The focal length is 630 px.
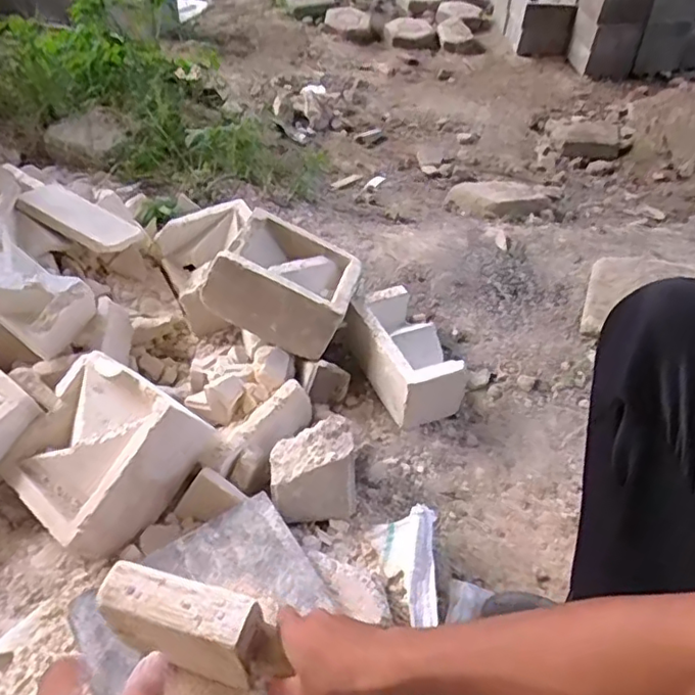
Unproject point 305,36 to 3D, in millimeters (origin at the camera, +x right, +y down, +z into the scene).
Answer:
(-168, -1232, 2475)

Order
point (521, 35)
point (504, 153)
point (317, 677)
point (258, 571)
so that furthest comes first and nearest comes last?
point (521, 35), point (504, 153), point (258, 571), point (317, 677)

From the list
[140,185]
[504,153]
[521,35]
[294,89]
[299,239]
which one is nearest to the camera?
[299,239]

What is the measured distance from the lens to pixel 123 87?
5.362ft

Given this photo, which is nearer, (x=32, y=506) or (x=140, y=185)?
(x=32, y=506)

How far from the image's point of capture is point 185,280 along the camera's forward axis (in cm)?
112.6

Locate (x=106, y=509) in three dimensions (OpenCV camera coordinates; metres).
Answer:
(-0.280, 0.188, 0.726)

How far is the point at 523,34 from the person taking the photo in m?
2.40

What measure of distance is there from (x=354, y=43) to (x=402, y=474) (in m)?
2.15

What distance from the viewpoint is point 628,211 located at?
66.06 inches

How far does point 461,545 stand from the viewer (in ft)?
2.55

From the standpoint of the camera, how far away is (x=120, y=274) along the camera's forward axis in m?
1.13

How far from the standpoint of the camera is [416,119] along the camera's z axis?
2123 mm

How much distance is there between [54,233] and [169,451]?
538mm

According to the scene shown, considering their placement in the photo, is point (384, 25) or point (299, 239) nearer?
point (299, 239)

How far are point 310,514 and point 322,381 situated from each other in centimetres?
21.0

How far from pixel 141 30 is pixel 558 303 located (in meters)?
1.40

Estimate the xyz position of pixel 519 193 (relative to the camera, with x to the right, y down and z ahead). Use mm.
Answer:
(439, -392, 1593)

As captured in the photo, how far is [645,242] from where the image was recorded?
49.62 inches

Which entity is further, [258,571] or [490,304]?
[490,304]

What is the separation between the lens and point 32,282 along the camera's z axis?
858 millimetres

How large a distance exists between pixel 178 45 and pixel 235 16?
1.494 feet

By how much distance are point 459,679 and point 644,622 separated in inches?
5.26
